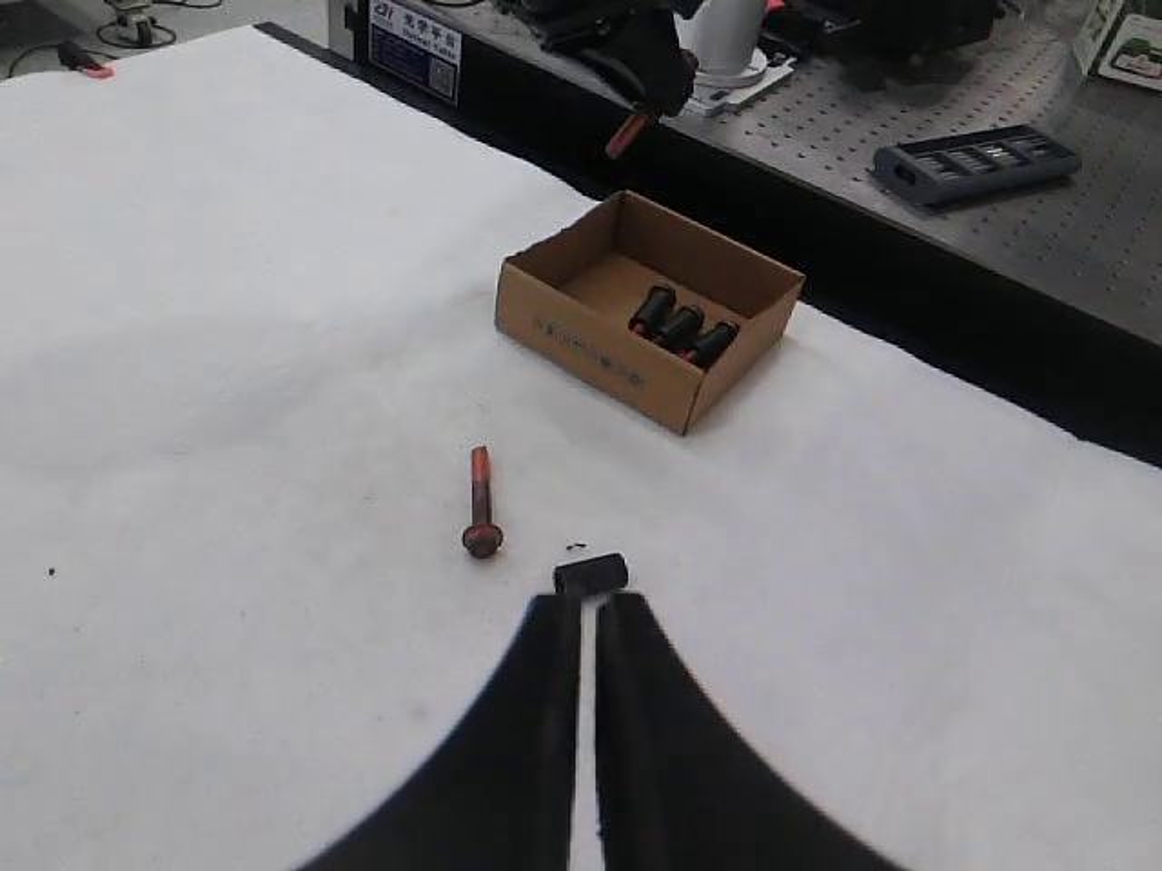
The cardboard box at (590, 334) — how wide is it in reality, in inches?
The cardboard box at (590, 334) is approximately 7 in in width.

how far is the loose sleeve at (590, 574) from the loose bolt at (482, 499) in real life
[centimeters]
The distance of the loose bolt at (482, 499) from the loose sleeve at (590, 574) is about 7 cm.

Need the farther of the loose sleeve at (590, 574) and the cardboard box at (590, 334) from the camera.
Of the loose sleeve at (590, 574) and the cardboard box at (590, 334), the more remote from the camera is the cardboard box.

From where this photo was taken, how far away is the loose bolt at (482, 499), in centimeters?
The loose bolt at (482, 499) is at a depth of 47 cm.

